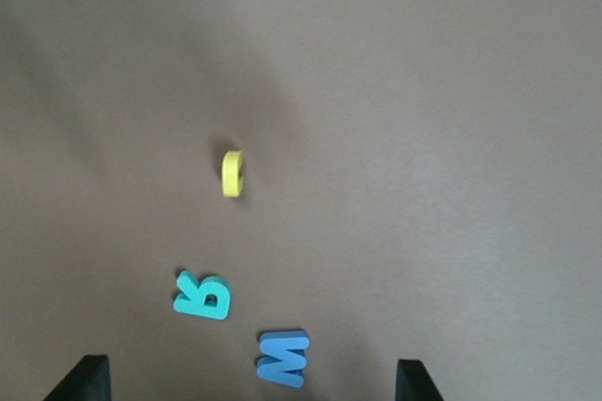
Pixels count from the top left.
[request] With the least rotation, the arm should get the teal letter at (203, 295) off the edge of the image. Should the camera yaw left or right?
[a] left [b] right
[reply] [b] right
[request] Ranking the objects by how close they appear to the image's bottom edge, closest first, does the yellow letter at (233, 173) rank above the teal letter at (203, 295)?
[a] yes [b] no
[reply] [b] no
